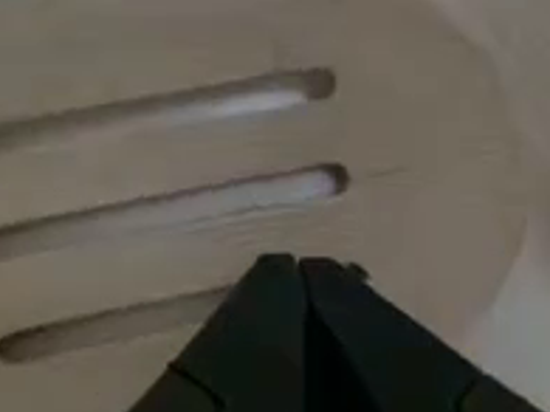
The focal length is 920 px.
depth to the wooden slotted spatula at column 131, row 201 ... 11.1 cm
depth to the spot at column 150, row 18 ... 11.1 cm
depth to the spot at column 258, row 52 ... 11.3 cm
